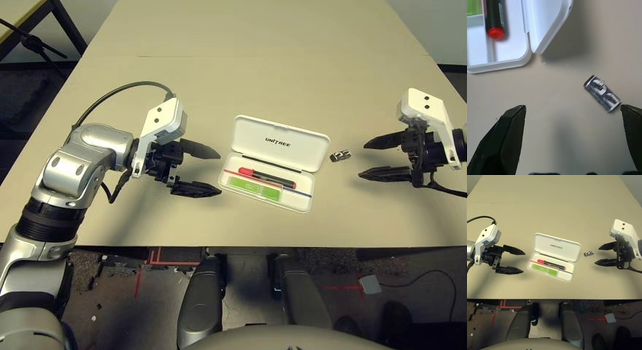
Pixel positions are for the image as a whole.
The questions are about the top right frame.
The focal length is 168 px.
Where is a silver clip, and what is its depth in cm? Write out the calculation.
Position in the image: (602, 93)
Edges: (588, 79), (615, 107)
Size in the image = √((615 − 588)² + (107 − 79)²) = 39 px
Real size ≈ 4.3 cm
Depth = focal length × real size / size in the image = 168 × 4.3 / 39 = 18.5 cm
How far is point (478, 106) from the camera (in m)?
0.20
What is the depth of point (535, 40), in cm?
18.5
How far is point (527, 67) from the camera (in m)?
0.20
